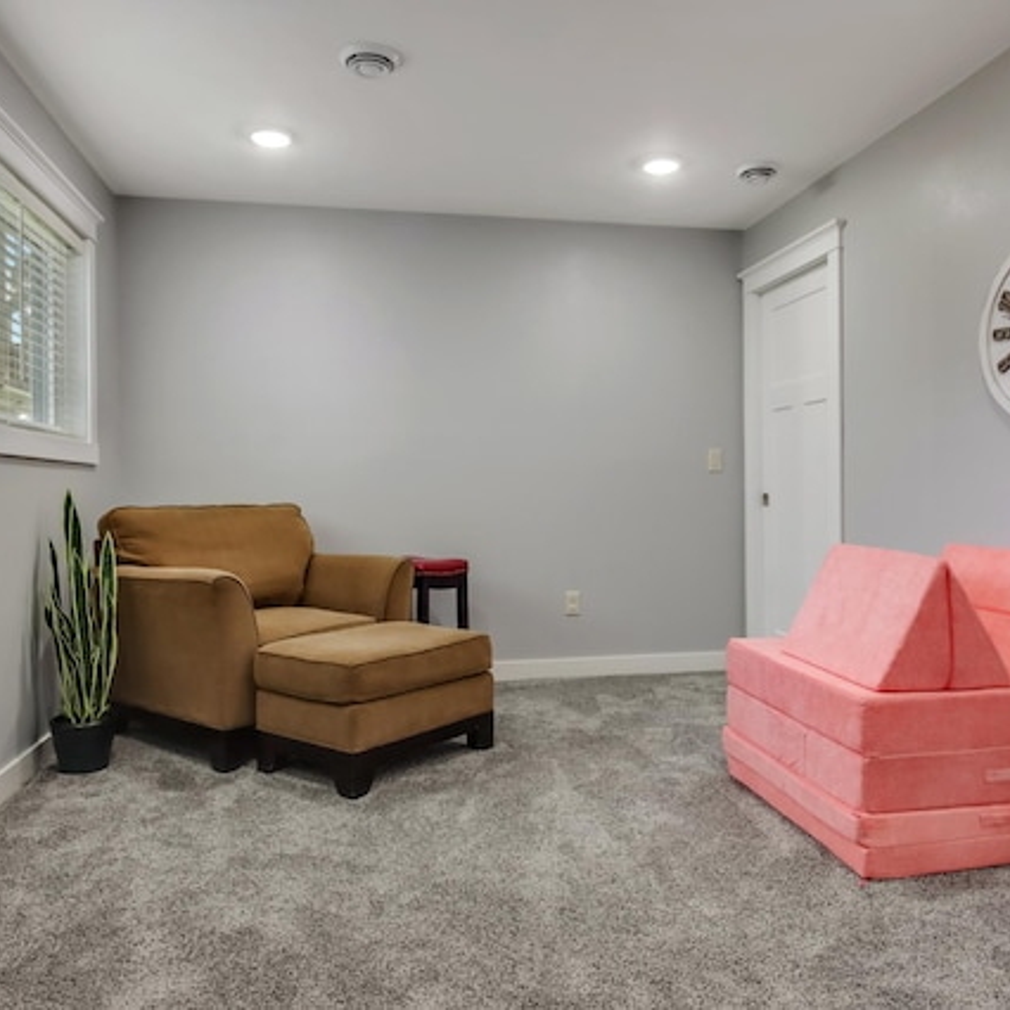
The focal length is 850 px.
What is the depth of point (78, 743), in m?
2.637
